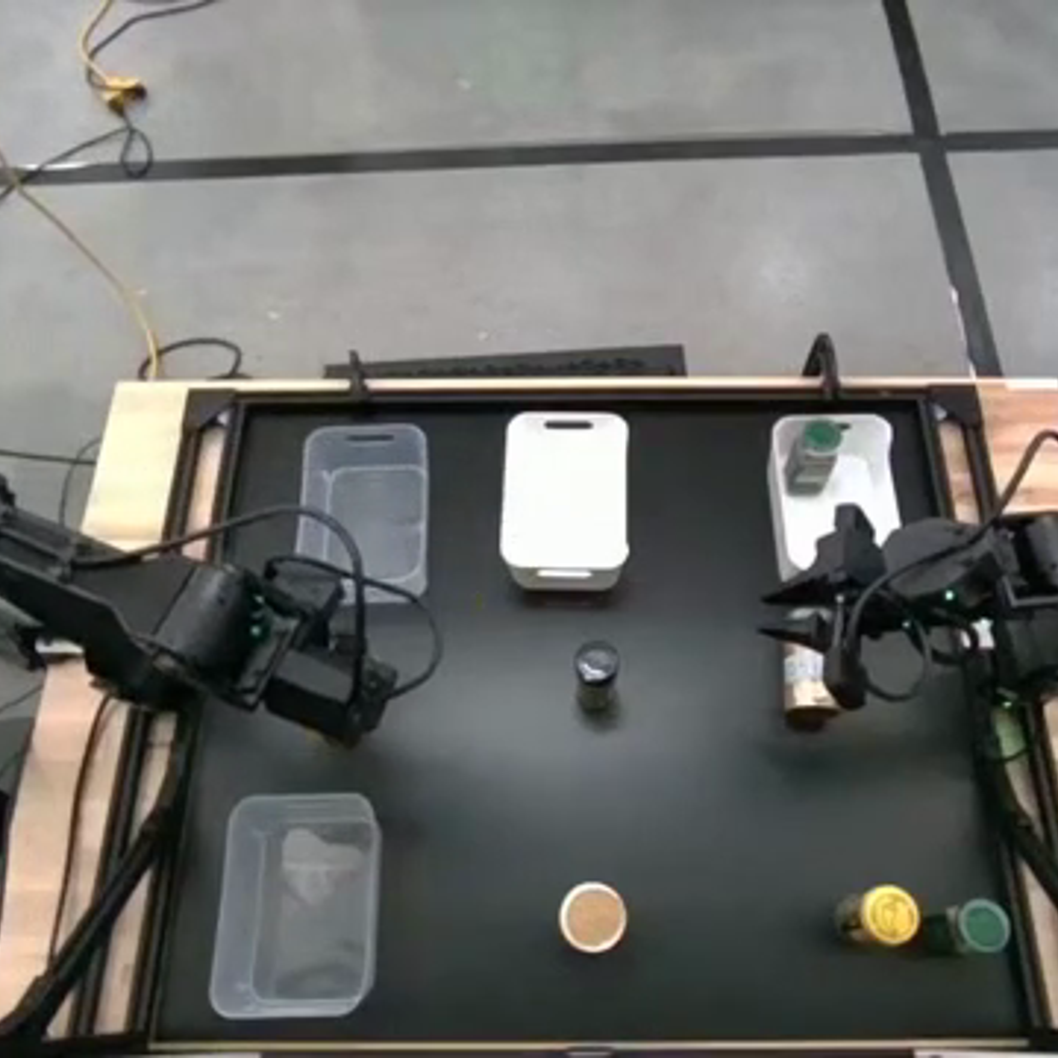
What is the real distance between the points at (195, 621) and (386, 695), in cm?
20.2
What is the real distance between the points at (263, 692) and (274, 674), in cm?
1.4
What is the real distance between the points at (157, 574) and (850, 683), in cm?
51.9
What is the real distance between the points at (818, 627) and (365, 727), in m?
0.38
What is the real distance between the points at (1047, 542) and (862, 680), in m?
0.18
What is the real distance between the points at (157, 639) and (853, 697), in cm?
52.1
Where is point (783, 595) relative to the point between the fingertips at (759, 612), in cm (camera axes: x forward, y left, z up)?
0.0, -2.2, 1.6
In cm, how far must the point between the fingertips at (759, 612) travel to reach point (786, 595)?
2.9
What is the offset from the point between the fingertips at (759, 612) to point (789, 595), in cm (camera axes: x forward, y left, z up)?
-0.1, -2.7, 1.6
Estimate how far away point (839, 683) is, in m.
0.75
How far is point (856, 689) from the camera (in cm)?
75.2
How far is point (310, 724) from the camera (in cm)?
64.8
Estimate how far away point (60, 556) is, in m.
0.62
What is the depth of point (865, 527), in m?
0.83
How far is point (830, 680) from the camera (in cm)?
74.9
